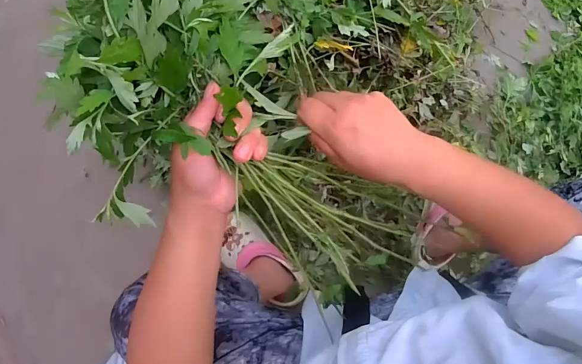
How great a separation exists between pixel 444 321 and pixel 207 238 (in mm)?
210

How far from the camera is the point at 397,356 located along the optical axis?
0.838 feet

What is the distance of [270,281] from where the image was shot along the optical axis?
27.96 inches

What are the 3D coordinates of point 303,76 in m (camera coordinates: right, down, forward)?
(0.016, -0.142, 0.485)

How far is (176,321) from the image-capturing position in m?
0.30

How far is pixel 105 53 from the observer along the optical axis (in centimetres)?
21.2

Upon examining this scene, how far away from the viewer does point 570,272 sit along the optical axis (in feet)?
0.78

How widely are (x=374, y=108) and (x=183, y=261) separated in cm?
21.1

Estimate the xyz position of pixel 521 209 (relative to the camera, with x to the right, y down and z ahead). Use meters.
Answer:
(0.188, 0.029, 0.263)

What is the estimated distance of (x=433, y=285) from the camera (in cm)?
40.0

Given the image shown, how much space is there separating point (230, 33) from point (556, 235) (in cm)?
33.4

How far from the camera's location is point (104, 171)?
849mm

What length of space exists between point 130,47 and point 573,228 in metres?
0.41

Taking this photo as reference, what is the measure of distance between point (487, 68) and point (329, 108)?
0.73 meters

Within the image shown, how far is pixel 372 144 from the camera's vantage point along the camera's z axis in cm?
30.8

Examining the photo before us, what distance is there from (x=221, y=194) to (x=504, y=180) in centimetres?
24.2

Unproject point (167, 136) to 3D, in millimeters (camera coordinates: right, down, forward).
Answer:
(-90, -31, 256)

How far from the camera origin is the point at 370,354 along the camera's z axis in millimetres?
266
